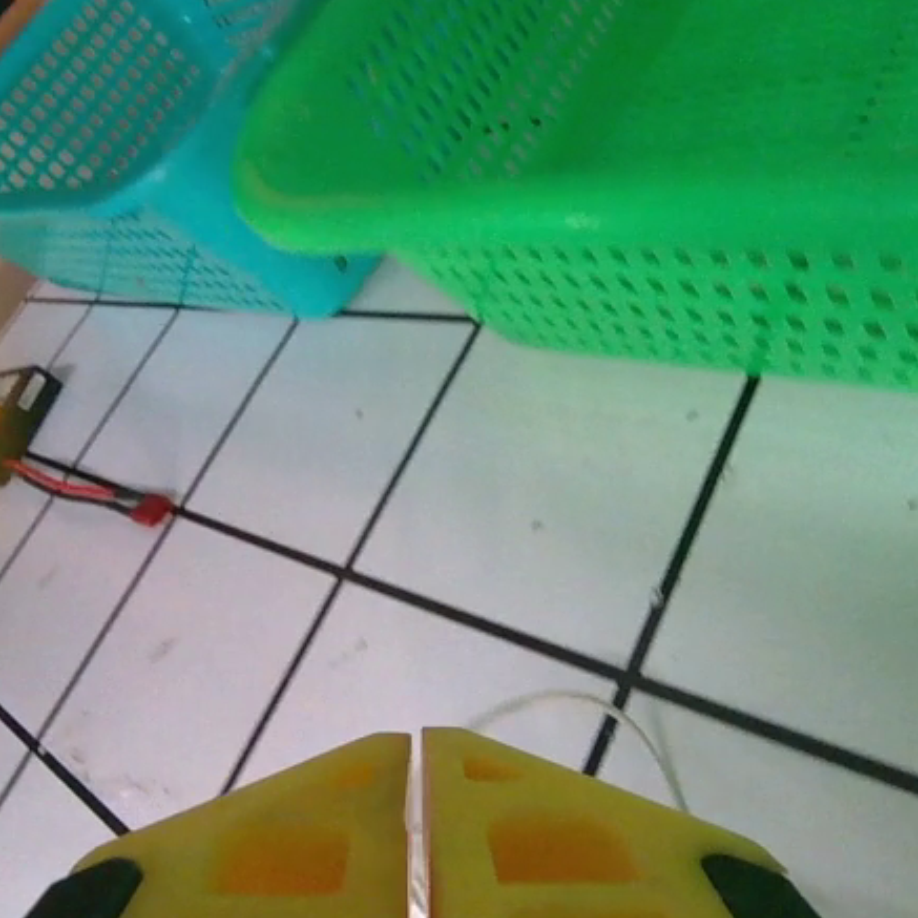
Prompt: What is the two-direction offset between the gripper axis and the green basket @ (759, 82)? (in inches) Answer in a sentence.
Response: To line the gripper up with the green basket @ (759, 82) in its own frame, it should move 4.5 in right and 2.6 in up.

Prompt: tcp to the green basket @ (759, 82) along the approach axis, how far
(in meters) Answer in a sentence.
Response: The forward distance from the fingertips along the gripper's pointing direction to the green basket @ (759, 82) is 0.228 m.

